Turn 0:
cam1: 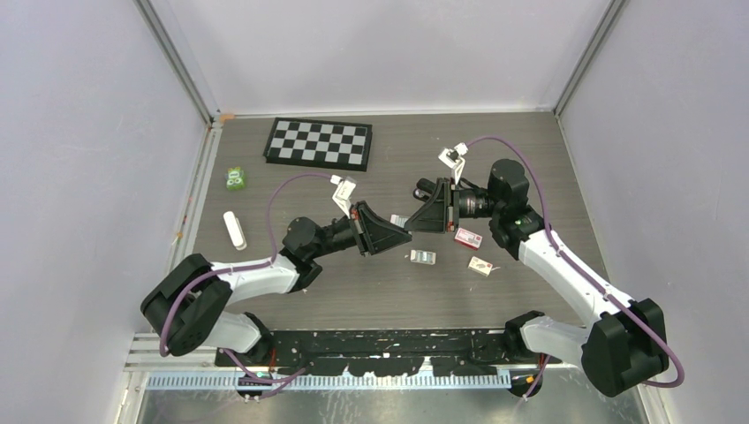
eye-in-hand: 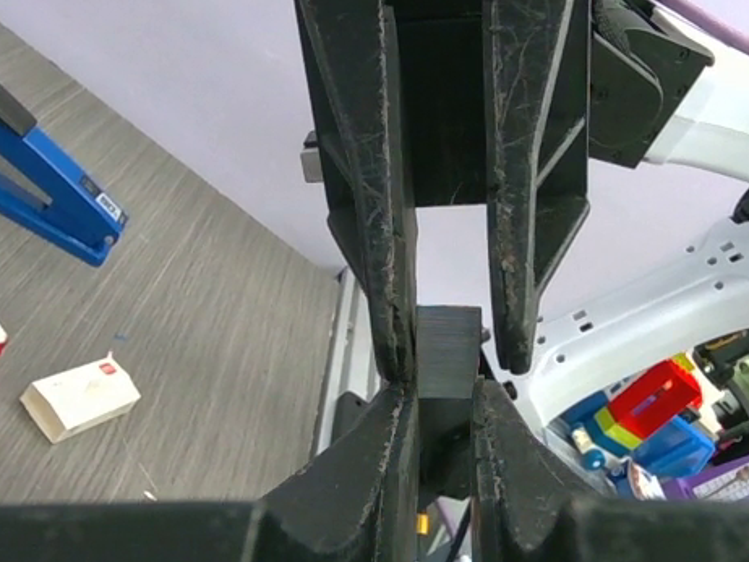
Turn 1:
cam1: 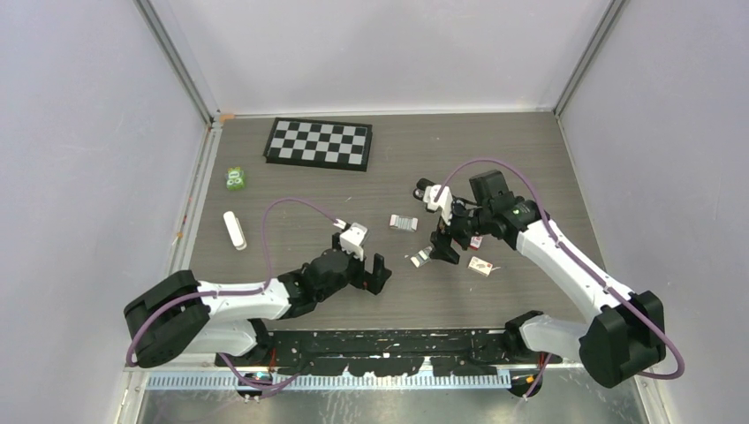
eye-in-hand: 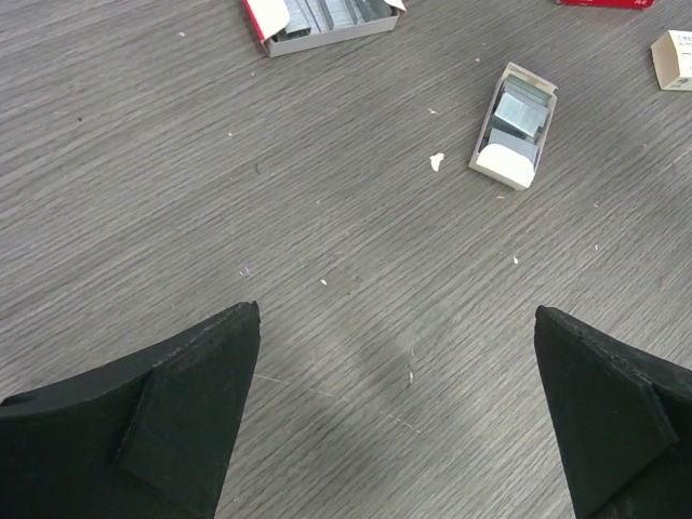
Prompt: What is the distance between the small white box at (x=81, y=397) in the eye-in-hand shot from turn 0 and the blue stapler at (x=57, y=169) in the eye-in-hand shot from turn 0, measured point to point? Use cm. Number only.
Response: 15.5

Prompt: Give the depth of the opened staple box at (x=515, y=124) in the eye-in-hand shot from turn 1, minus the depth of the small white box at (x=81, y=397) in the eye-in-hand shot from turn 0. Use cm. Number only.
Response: -14.8

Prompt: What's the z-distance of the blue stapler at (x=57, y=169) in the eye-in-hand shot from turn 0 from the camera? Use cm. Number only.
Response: 43.7

